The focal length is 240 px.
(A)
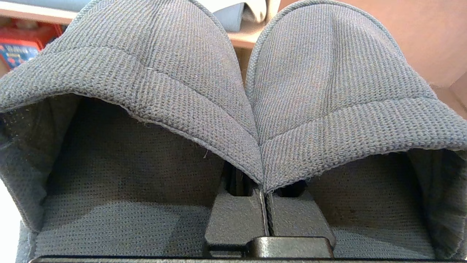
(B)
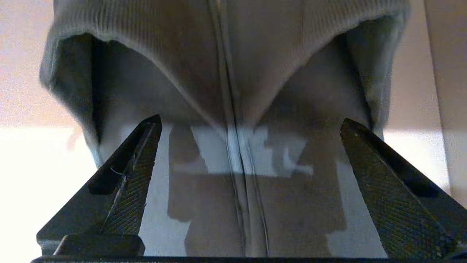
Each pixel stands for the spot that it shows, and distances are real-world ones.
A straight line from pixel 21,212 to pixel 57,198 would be 4 cm long.
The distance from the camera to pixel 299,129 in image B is 15 cm.
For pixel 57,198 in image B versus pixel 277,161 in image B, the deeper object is pixel 57,198 in image B.
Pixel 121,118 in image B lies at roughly 16 cm from the camera.
